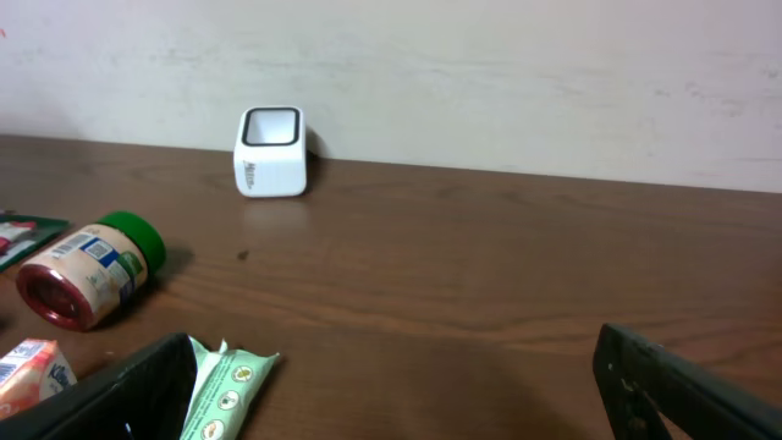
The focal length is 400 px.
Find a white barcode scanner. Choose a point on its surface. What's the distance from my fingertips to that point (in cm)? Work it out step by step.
Where the fingertips would meet: at (386, 364), depth ≈ 9.5 cm
White barcode scanner: at (270, 150), depth ≈ 48.8 cm
Forward = object depth - fingertip depth = 48.8 - 9.5 = 39.3 cm
Right of the fingertips ≈ -14.3 cm
Down from the fingertips ≈ -11.8 cm
Distance = √(forward² + right² + down²) = √(39.3² + (-14.3)² + (-11.8)²) = 43.5 cm
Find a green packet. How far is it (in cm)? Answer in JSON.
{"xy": [232, 370], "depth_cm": 25.5}
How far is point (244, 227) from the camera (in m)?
0.453
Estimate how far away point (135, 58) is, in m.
0.597
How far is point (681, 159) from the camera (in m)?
0.562
